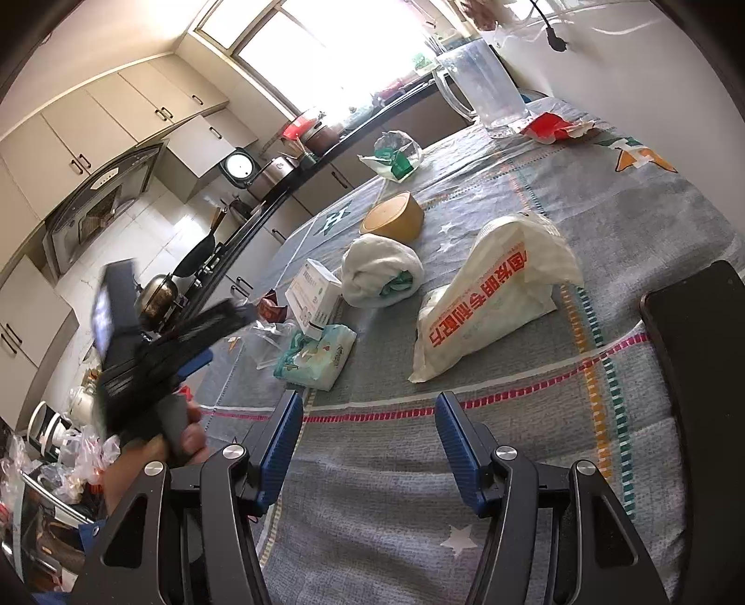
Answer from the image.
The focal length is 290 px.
Query: Does the rolled white cloth fit in 5 in of space side to side? Reply YES or NO.
Result: YES
Query: Does the white printed bag or the rolled white cloth sit farther from the camera?
Result: the rolled white cloth
